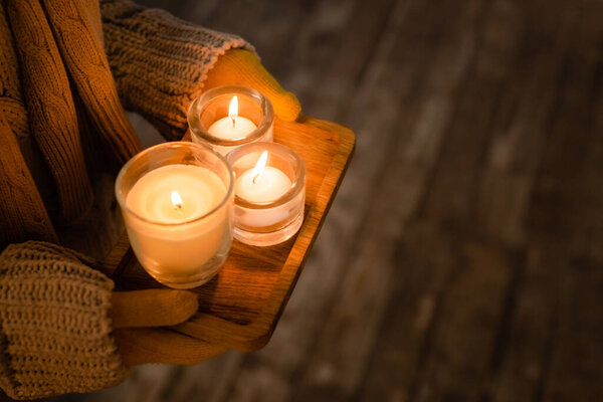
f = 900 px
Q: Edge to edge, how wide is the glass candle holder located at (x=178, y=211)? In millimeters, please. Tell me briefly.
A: Somewhere near 74 millimeters.
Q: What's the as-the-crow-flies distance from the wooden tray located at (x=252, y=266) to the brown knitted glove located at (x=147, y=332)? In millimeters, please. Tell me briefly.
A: ~89 millimeters
